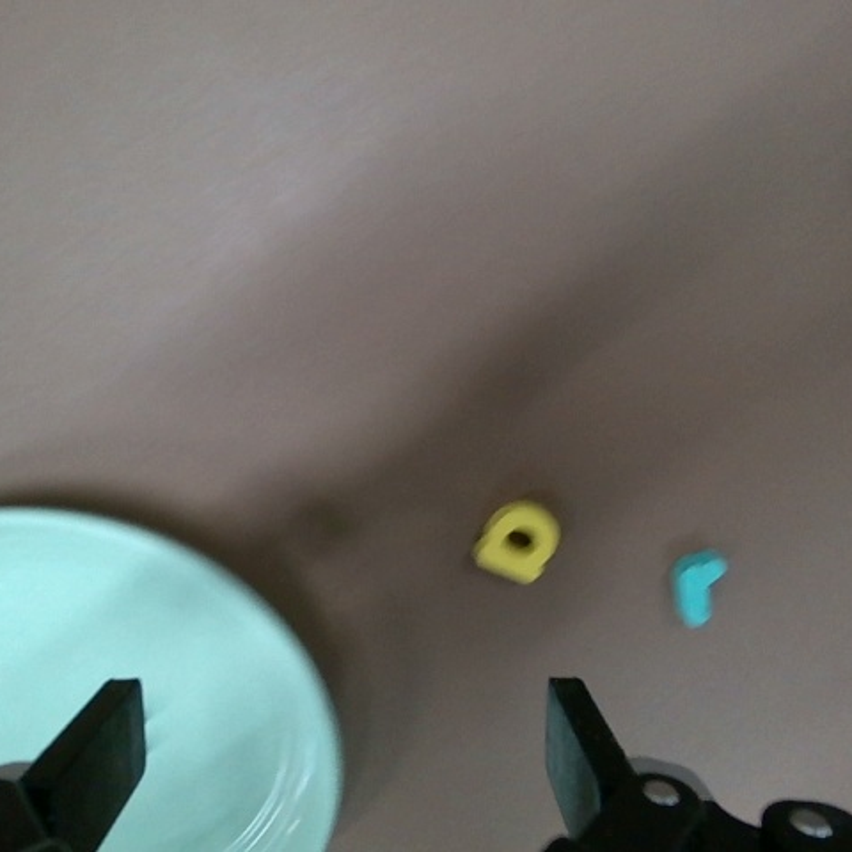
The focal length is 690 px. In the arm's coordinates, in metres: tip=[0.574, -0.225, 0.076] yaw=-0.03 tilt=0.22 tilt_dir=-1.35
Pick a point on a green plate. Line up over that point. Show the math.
Green plate: pixel (15, 666)
Going straight down, the gripper lands at: (347, 541)
Offset right in the picture ≈ -0.117 m
Offset up in the picture ≈ -0.039 m
Picture right, in the arm's axes = (cos(yaw), sin(yaw)) = (cos(-0.03), sin(-0.03)) = (1.000, -0.030)
Picture up, in the arm's axes = (-sin(yaw), cos(yaw)) = (0.030, 1.000)
Move = offset right * picture right + offset up * picture up = -0.117 * (1.000, -0.030) + (-0.039) * (0.030, 1.000) = (-0.118, -0.035) m
Goal = tip + move = (0.574, -0.225) + (-0.118, -0.035) = (0.456, -0.260) m
Length of the move = sqrt((-0.118)^2 + (-0.035)^2) = 0.123 m
Lined up already (within 0.02 m)? 0.123 >= 0.02, so no
